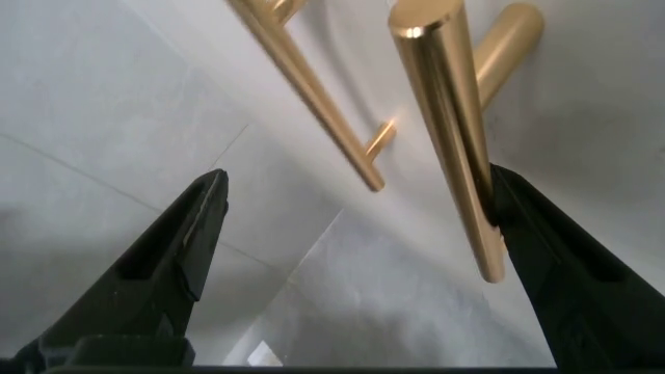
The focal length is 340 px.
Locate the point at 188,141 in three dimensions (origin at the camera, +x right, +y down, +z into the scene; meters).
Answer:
(-0.214, -0.064, 0.511)

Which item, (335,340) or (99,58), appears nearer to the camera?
(99,58)

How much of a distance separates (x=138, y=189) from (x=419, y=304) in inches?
21.73

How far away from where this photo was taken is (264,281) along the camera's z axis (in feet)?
2.647

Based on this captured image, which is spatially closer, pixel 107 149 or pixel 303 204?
pixel 107 149

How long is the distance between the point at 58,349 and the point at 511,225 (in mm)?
113

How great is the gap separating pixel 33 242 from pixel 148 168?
17.9 centimetres

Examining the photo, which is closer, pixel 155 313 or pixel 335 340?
pixel 155 313

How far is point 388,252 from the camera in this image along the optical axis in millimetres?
765

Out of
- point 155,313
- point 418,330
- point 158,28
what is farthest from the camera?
point 418,330

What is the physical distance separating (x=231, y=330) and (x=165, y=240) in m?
0.830

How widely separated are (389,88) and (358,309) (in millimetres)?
678

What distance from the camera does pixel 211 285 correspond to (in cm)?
72.2

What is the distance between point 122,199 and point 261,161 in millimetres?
221

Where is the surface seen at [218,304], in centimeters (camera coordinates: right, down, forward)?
(-25.0, 26.8, 75.4)

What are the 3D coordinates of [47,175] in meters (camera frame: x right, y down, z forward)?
(-0.366, -0.012, 0.436)

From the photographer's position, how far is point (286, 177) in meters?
0.660

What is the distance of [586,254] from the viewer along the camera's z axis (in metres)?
0.081

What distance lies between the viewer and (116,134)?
0.454 metres

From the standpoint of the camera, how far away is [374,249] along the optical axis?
783 mm

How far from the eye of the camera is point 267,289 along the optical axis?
83.0cm

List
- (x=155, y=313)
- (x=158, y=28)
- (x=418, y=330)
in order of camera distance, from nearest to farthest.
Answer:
(x=155, y=313) < (x=158, y=28) < (x=418, y=330)

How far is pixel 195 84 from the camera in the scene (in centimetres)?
47.5
